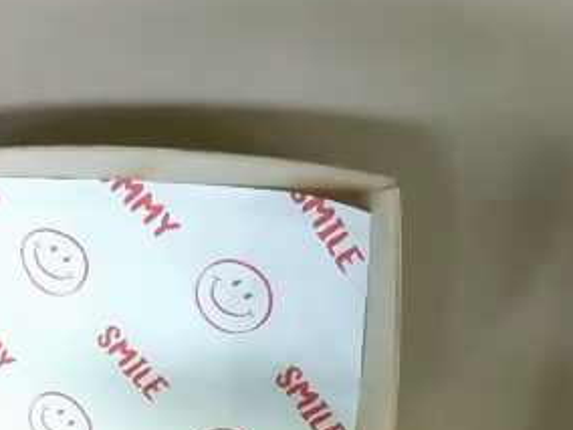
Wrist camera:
The Euclidean distance from point (67, 307) to the empty box at (101, 162) measures 4.1cm.
The camera is separated from point (543, 219) by 14.9cm.
From the lens, the empty box at (101, 162) is about 15.1cm away.
From the lens, point (511, 350) is about 15.6cm away.
Point (109, 174) appears at a camera distance of 15.5cm.
Point (146, 420) is at a depth of 17.5cm.
The picture puts point (158, 340) at a depth of 16.9cm.
The picture puts point (73, 29) at a depth of 15.7cm.
